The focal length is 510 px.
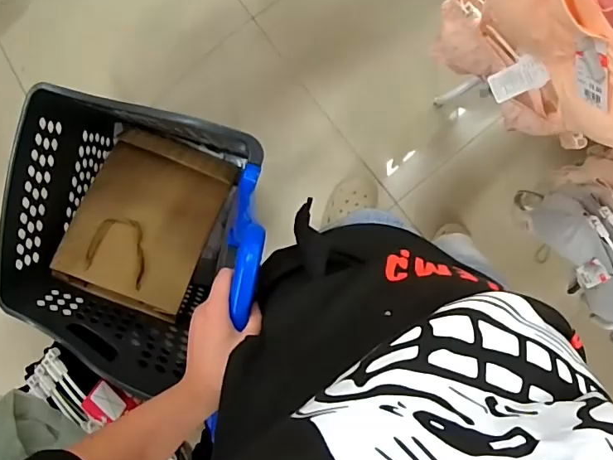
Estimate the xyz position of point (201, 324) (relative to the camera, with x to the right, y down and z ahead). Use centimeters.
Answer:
(-9.2, 7.6, 42.4)

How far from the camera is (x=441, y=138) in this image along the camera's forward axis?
134.4cm

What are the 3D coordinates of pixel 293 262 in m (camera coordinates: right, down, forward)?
(-0.012, 0.028, 0.445)

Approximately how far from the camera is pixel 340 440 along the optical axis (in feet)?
0.643

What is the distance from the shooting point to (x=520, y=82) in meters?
0.574

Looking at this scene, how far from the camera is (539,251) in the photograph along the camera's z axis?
1324 millimetres

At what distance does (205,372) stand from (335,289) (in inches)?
5.08

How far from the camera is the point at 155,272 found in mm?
952

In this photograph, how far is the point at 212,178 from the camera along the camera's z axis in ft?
3.581

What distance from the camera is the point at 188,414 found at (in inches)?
14.97

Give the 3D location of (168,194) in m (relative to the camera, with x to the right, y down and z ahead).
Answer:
(-0.298, -0.072, 1.057)

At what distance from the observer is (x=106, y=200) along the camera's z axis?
3.486ft

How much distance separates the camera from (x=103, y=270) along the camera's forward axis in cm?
93.5
